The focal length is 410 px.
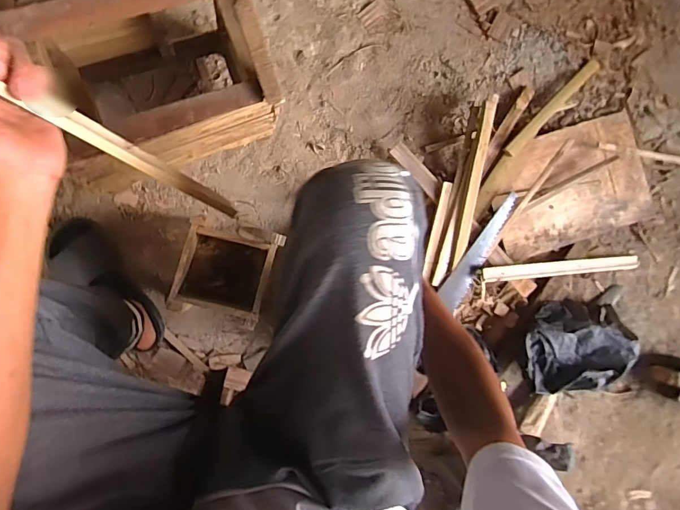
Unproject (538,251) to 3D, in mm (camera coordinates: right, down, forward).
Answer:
(400, -10, 862)

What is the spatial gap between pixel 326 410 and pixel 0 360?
260mm

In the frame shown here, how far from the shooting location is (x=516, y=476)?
0.349 metres

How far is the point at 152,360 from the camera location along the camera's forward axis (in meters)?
0.726

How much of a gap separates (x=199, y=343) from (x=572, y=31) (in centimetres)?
96.8

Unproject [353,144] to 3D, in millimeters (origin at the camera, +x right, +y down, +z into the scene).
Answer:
(24, -220, 798)

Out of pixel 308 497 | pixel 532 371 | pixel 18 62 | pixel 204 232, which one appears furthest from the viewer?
pixel 532 371

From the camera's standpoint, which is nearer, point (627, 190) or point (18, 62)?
point (18, 62)

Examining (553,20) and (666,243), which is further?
(666,243)

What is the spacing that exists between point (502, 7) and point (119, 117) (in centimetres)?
77.2

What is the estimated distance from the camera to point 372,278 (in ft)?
1.082

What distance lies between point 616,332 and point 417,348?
0.613 m

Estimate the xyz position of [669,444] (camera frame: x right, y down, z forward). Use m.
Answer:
(0.713, 0.409, 0.970)

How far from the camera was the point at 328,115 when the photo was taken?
31.03 inches

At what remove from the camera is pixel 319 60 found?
0.766 metres

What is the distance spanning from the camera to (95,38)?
0.573 metres

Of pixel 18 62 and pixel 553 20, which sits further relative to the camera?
pixel 553 20

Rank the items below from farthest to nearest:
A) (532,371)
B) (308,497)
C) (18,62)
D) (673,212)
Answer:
(673,212) > (532,371) > (308,497) > (18,62)

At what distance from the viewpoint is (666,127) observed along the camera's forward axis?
906 mm

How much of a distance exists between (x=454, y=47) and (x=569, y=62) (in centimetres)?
24.7

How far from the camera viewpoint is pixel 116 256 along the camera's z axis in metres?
0.694

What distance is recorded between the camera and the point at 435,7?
79.4 centimetres

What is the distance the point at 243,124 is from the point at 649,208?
2.827ft
